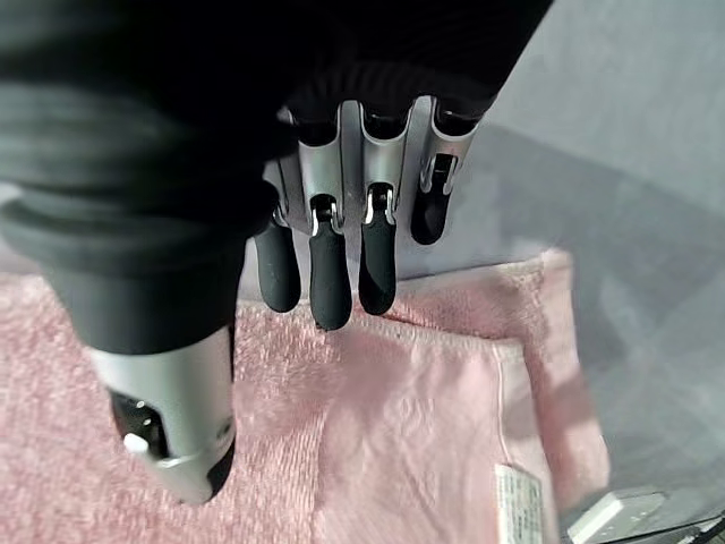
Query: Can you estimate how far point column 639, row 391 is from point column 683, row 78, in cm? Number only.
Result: 23.9
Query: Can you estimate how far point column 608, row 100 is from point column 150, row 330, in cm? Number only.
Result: 20.1
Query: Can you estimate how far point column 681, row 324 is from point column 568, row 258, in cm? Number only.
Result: 13.6
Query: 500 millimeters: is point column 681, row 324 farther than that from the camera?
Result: no
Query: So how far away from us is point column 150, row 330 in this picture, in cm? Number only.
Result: 6.1
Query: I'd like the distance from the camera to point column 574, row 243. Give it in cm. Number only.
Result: 19.8
